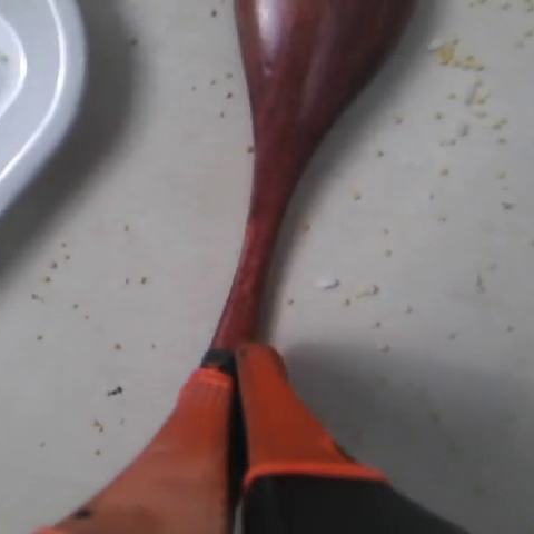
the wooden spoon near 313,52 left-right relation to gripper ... right
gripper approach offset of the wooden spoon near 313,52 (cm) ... 2.2
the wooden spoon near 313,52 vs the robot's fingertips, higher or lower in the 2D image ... higher
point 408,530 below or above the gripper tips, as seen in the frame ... below
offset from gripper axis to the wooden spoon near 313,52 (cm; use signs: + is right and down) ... 1.6, -7.1
